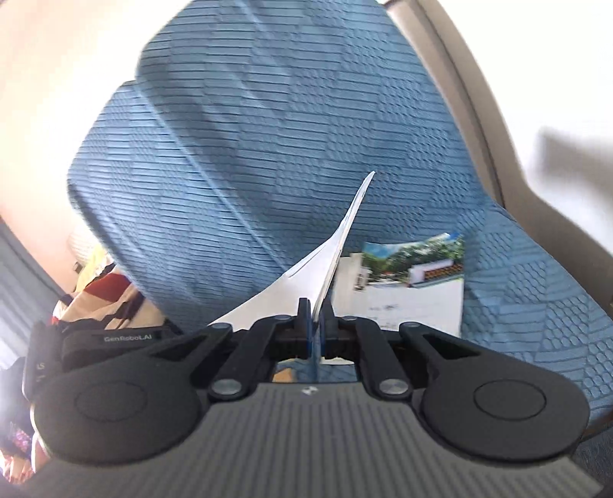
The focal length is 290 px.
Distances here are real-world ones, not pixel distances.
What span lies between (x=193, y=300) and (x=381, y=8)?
0.64 m

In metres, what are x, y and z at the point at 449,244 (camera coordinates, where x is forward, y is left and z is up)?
(0.399, -0.211, -0.010)

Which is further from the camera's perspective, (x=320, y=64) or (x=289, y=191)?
(x=289, y=191)

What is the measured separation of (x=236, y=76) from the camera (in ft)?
1.10

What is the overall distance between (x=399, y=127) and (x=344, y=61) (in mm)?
119

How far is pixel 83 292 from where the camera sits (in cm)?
66.1

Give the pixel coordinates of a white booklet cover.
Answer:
[337, 245]

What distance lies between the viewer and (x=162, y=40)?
11.86 inches

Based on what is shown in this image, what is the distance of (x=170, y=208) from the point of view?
467 millimetres

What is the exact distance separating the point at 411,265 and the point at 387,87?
26.3 cm

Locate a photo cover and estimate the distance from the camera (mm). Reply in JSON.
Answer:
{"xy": [414, 284], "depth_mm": 392}

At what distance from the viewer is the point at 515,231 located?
334mm

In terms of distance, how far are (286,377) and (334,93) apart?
41.2cm

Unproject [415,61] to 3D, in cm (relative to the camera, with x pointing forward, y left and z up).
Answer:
(31.1, -14.1, 23.8)

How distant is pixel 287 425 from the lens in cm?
4.5

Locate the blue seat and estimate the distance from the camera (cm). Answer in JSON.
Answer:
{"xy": [536, 307], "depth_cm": 24.2}

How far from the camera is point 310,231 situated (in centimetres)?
45.4

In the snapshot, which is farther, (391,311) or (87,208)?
(87,208)

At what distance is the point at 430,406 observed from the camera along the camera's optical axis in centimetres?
4.7

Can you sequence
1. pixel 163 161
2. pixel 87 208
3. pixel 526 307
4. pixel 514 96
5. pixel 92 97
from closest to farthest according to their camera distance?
1. pixel 526 307
2. pixel 514 96
3. pixel 163 161
4. pixel 87 208
5. pixel 92 97
